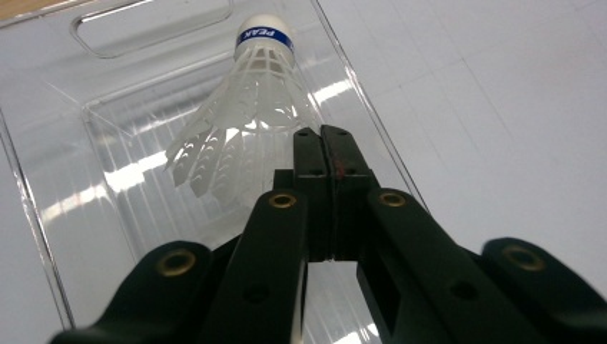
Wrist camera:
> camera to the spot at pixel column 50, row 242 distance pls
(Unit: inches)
7.6 inches
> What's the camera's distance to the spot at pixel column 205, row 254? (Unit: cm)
6.3 centimetres
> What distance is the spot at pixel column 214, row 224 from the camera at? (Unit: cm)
20.5 centimetres
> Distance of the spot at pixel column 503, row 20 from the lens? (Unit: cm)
25.9 centimetres
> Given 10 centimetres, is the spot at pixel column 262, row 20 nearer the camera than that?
no
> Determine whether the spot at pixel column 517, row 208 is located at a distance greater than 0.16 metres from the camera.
yes
